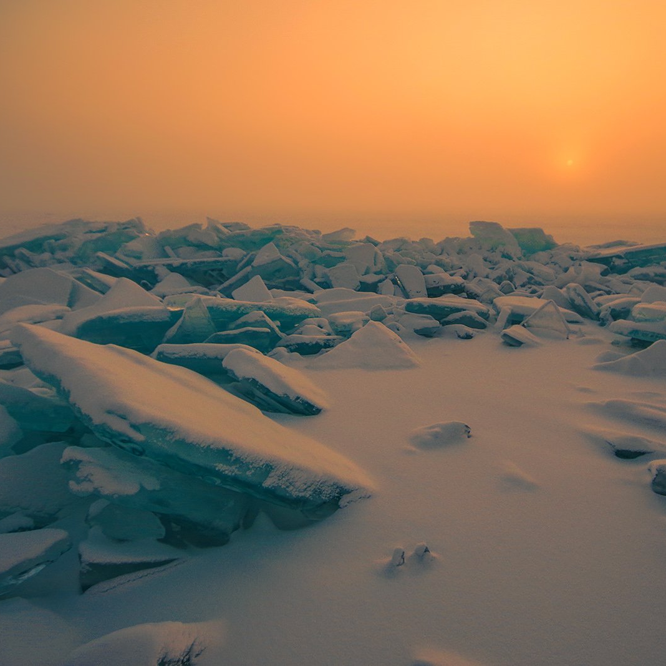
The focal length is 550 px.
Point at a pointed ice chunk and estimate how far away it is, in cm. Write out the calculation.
Position in the image: (188, 423)
Edge pixels: (13, 335), (357, 490)
Apparent size = sqrt((357 - 13)^2 + (490 - 335)^2) = 377 px
Actual size: about 145.0 cm
Distance = focal length * actual size / apparent size = 550 * 145.0 / 377 = 211.5 cm
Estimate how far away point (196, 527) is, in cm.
202.1
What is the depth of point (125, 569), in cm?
188.2
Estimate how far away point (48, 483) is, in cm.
217.8
